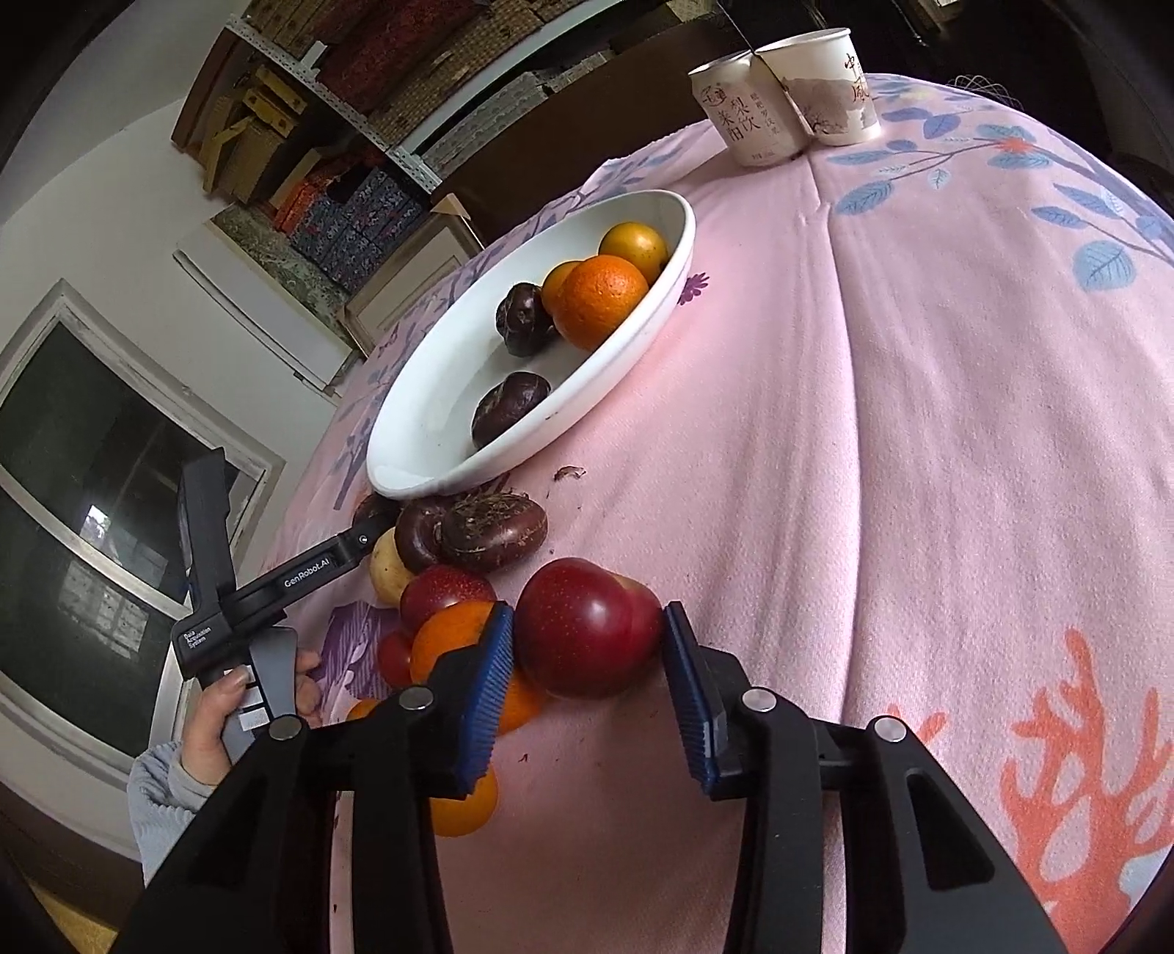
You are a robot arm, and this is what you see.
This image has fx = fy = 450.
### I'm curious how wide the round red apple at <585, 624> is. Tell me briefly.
Roughly 38 mm.

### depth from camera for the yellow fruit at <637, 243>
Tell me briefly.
Roughly 203 mm.

